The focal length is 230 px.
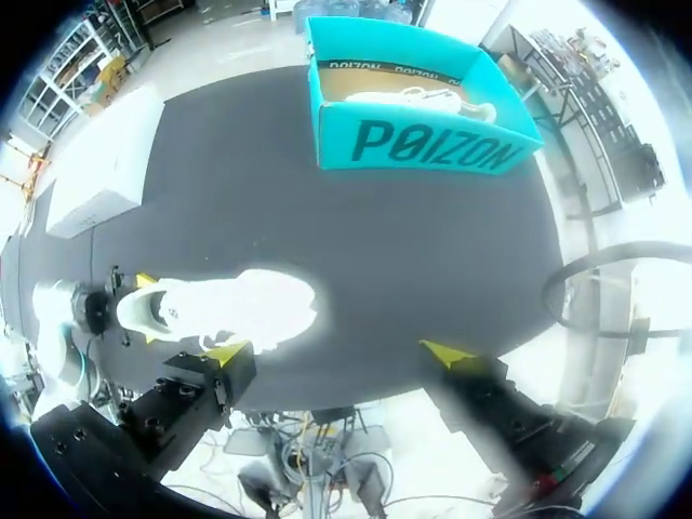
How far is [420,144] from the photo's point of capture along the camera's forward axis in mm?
293

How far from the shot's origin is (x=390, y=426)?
1.033 metres

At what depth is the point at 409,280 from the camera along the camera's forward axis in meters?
0.354

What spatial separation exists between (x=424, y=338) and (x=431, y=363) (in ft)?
0.955

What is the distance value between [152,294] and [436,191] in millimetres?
513

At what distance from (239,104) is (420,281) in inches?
19.50

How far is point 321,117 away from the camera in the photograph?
226 mm

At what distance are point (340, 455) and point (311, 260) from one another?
95.8 cm

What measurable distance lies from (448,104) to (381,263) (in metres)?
0.288

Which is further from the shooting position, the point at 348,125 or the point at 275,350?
the point at 275,350

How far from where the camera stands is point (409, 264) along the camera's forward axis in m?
0.356

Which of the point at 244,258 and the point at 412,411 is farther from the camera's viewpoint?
the point at 412,411

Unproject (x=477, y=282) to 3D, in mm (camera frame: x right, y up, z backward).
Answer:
(255, -39, -366)

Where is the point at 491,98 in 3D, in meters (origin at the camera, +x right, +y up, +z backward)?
(0.346, 0.371, -0.331)

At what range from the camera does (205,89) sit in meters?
0.359

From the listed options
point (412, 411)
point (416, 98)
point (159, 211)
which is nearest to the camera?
point (416, 98)

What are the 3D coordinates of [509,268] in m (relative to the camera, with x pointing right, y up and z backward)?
(0.353, -0.014, -0.377)

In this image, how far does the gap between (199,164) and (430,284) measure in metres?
0.467

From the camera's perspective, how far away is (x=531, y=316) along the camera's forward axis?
0.375 metres

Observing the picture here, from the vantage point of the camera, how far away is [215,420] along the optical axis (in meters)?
0.062

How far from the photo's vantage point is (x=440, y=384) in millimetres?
77

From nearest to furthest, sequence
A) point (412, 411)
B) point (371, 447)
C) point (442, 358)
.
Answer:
point (442, 358)
point (371, 447)
point (412, 411)

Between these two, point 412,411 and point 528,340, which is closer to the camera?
point 528,340
